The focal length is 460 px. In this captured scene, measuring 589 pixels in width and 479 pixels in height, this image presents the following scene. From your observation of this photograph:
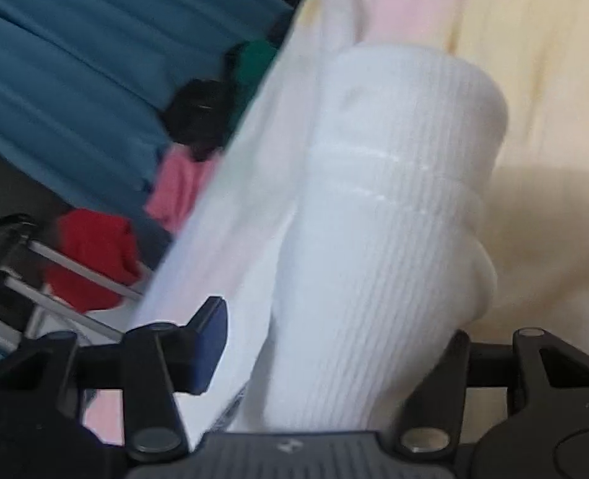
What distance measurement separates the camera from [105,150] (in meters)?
1.440

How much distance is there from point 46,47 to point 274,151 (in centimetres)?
134.0

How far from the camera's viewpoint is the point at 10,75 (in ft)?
4.202

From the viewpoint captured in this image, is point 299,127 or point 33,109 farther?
point 33,109

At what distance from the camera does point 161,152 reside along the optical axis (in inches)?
56.33

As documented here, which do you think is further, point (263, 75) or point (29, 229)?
point (29, 229)

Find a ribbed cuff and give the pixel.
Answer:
(384, 210)

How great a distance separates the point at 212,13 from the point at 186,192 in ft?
1.990

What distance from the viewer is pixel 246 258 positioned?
33.9cm

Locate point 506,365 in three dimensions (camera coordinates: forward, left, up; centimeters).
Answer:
(8.0, -4.1, -2.5)

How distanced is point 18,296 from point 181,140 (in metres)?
1.074

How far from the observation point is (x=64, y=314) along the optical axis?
3.615ft

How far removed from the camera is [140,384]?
0.072 metres

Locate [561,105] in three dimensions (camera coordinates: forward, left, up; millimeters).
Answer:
(147, -101, 49)

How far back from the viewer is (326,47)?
1.220ft

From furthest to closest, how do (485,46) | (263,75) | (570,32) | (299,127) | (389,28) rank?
1. (263,75)
2. (299,127)
3. (389,28)
4. (485,46)
5. (570,32)

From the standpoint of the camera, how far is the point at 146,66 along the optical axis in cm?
139.0

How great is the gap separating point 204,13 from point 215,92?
0.404 meters
